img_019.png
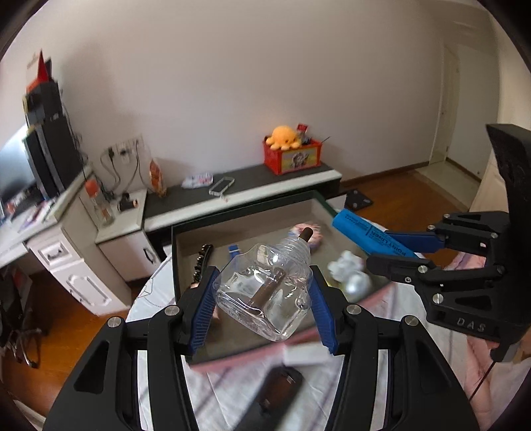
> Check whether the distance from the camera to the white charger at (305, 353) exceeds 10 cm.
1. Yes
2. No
1. Yes
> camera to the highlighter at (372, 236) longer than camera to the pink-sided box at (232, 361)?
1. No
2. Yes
1. No
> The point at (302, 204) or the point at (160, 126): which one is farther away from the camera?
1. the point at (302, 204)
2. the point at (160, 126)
2. the point at (160, 126)
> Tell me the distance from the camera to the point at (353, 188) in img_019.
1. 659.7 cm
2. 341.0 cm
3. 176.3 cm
3. 176.3 cm
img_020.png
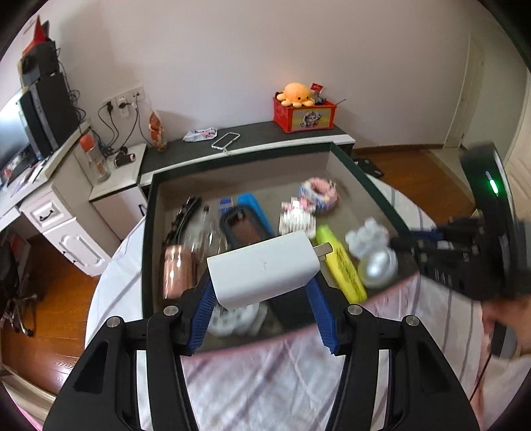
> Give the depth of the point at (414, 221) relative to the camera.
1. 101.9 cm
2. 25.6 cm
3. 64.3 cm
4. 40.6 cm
2. 25.6 cm
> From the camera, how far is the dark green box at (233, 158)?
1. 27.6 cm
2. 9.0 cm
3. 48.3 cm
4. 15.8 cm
1. 27.6 cm
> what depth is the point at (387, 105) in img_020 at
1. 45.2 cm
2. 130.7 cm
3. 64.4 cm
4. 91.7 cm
2. 130.7 cm
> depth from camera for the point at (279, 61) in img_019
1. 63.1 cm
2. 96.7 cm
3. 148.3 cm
2. 96.7 cm
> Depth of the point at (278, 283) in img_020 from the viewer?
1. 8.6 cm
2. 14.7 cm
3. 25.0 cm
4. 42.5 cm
1. 8.6 cm
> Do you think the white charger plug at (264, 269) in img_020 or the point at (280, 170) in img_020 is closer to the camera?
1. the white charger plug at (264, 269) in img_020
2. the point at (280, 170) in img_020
1. the white charger plug at (264, 269) in img_020
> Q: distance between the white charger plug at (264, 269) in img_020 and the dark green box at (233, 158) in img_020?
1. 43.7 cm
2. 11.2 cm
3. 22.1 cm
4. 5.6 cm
3. 22.1 cm
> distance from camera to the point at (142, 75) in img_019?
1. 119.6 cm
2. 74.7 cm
2. 74.7 cm
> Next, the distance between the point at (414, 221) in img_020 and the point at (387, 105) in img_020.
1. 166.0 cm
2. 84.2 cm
1. 166.0 cm
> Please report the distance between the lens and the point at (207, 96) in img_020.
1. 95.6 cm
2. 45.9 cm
1. 95.6 cm
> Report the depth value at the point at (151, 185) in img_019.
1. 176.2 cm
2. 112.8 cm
2. 112.8 cm
